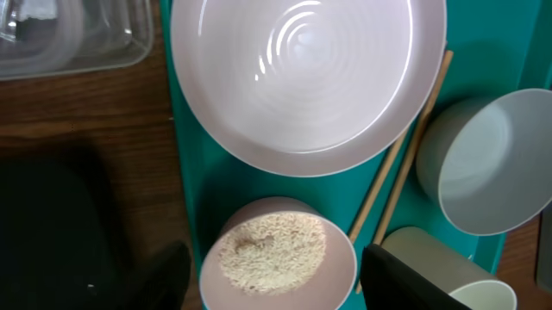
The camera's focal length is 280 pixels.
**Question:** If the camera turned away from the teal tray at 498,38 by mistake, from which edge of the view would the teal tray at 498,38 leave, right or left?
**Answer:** right

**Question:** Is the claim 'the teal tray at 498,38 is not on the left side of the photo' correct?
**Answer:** yes

